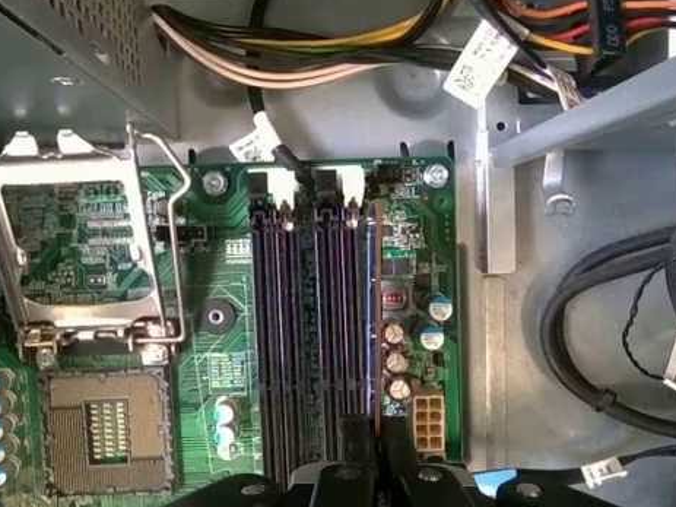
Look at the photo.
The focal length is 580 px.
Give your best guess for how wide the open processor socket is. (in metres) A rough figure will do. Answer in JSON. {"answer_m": 0.04}
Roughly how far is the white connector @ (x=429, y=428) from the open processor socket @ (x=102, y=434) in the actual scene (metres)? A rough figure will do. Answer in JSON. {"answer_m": 0.11}
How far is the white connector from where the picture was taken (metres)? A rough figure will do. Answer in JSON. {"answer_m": 0.18}
